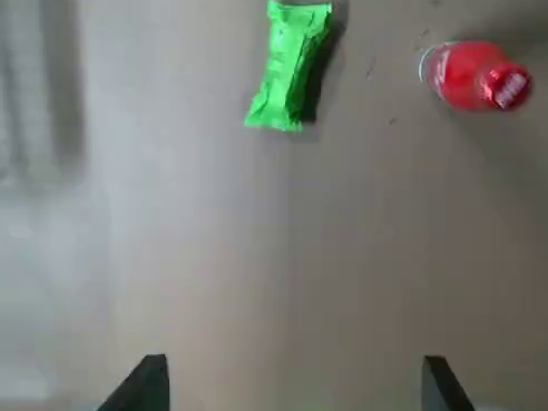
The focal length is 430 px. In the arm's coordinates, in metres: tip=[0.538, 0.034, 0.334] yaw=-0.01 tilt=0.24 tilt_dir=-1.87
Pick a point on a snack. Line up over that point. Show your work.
Snack: pixel (286, 64)
Spot straight below the gripper: (336, 156)
Offset right in the image: about -0.043 m
Offset up in the image: about 0.095 m
Image right, in the arm's axes = (cos(yaw), sin(yaw)) = (cos(-0.01), sin(-0.01)) = (1.000, -0.010)
Image up, in the arm's axes = (-sin(yaw), cos(yaw)) = (0.010, 1.000)
Move = offset right * image right + offset up * image up = -0.043 * (1.000, -0.010) + 0.095 * (0.010, 1.000) = (-0.042, 0.095) m
New position = tip + move = (0.538, 0.034) + (-0.042, 0.095) = (0.496, 0.129) m
Distance to move = sqrt((-0.042)^2 + 0.095^2) = 0.104 m
Lined up before moving (within 0.02 m)? 0.104 >= 0.02, so no
